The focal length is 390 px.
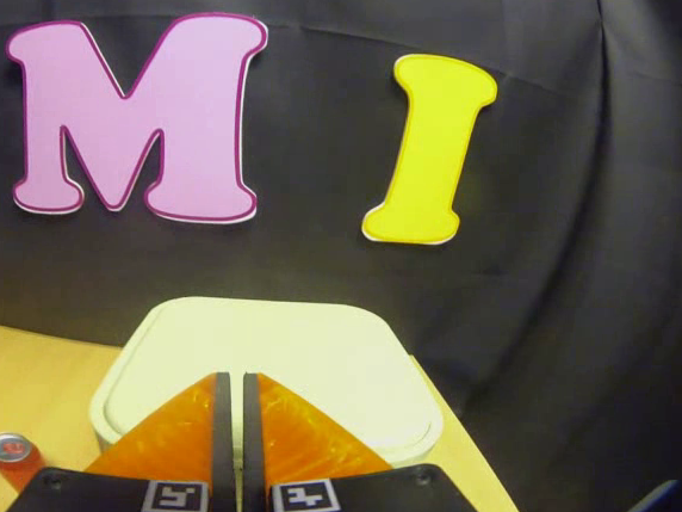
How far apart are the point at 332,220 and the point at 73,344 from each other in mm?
549

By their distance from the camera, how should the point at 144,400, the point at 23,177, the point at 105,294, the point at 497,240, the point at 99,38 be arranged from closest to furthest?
the point at 144,400 → the point at 99,38 → the point at 23,177 → the point at 105,294 → the point at 497,240

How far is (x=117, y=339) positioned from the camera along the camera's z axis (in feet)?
1.921

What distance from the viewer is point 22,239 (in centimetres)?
42.7

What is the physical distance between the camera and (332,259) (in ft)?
1.791

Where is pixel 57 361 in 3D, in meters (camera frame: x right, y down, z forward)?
(-0.478, 0.234, 0.524)

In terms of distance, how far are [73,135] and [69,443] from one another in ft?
1.560

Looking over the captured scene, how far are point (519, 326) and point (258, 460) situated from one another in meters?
0.723

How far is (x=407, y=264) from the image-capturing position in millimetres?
579

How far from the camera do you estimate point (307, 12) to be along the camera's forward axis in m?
0.369

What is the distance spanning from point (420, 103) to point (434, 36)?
107mm

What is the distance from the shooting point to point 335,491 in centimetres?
7.4

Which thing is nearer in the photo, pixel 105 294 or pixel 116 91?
pixel 116 91

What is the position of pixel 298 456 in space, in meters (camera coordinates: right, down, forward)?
(-0.007, 0.066, 0.097)

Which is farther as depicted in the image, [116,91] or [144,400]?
[116,91]

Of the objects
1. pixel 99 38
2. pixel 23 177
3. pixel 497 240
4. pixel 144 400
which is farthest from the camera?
pixel 497 240

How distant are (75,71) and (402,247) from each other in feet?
1.703

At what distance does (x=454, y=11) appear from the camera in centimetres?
40.5

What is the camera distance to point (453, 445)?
0.477 meters

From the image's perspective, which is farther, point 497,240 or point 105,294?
point 497,240

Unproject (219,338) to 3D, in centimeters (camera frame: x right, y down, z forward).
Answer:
(-8.4, 6.9, 26.4)

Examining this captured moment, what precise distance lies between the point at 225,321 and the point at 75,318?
0.442 meters

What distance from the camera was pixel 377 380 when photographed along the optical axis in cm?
24.1
